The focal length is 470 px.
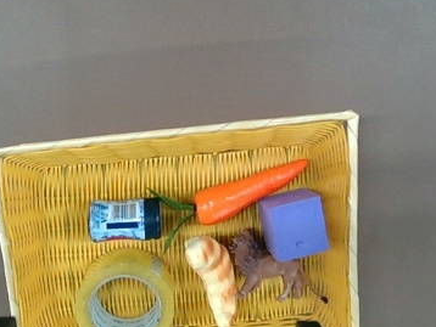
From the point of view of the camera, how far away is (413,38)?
54.9 centimetres

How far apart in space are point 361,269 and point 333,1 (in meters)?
0.320

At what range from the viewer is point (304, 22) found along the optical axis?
1.756ft

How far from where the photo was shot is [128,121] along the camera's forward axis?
1.763 ft

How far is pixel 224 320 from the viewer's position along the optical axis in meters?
0.543

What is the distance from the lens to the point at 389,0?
0.539m

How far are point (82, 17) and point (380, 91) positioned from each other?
0.350 m

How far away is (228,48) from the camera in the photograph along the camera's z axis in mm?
533

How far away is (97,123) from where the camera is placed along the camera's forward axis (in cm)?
53.5

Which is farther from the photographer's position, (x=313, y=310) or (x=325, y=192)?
(x=313, y=310)

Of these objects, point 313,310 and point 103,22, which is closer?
point 103,22

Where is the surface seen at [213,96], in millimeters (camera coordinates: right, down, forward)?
(-5, -77, 540)

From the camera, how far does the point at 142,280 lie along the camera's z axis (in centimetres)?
52.0

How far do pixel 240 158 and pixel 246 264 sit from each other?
122 millimetres

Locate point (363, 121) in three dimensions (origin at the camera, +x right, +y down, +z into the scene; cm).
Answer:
(16.9, -5.0, 55.9)

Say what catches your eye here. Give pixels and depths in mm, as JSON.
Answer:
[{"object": "yellow basket", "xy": [163, 137], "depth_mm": 470}, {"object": "tape", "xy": [124, 310], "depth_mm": 577}]
